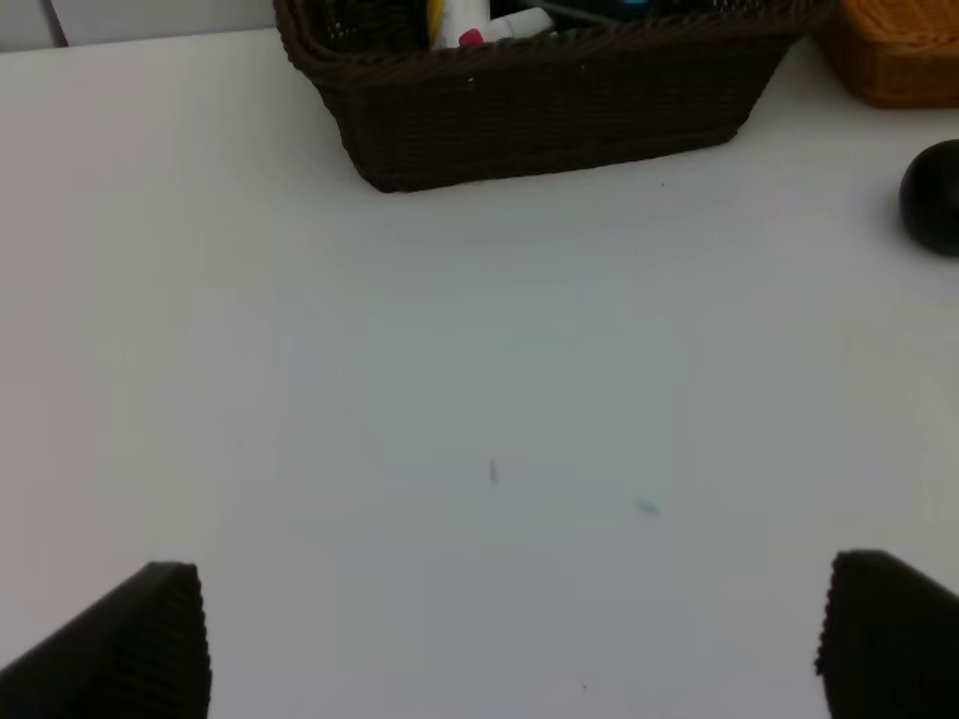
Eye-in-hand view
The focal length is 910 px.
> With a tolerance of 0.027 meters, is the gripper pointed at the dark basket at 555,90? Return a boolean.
false
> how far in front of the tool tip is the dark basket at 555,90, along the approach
approx. 0.411 meters
